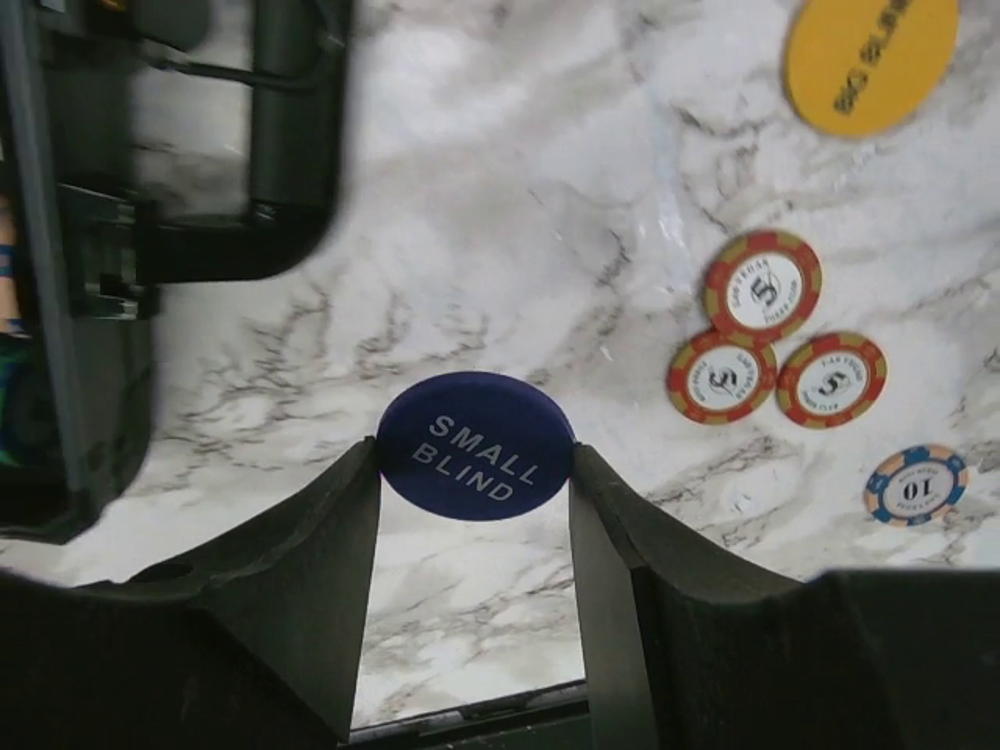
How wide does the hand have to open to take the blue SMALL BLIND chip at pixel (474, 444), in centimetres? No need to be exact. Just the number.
5
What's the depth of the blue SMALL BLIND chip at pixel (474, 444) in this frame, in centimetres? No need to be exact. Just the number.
14
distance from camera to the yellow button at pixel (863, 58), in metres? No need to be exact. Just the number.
0.18
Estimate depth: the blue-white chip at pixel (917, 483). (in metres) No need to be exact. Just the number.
0.25
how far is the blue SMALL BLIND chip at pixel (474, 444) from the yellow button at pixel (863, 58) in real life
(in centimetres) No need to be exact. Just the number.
16
